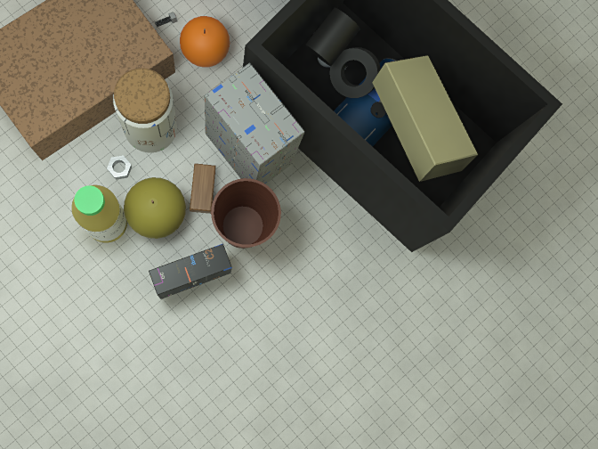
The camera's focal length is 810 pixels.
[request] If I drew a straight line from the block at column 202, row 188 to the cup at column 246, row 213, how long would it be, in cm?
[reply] 6.3 cm.
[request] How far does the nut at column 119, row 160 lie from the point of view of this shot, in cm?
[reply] 100.7 cm.
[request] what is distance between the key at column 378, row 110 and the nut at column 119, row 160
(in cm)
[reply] 32.6 cm.
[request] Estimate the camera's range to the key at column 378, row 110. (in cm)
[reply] 98.8 cm.
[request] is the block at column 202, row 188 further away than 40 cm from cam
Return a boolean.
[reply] True
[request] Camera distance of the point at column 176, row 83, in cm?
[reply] 104.1 cm.
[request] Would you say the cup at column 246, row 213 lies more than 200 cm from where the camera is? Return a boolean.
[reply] False
